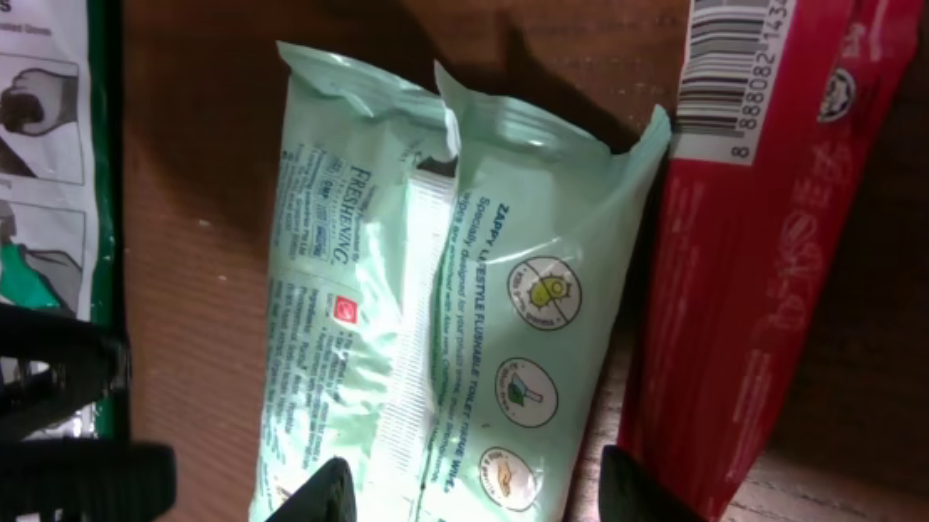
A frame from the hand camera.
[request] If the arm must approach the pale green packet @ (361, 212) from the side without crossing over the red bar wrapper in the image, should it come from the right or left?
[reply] left
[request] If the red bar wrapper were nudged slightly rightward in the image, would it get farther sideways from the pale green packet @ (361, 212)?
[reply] yes
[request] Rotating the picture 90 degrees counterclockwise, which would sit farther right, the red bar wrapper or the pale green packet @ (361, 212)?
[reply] the pale green packet
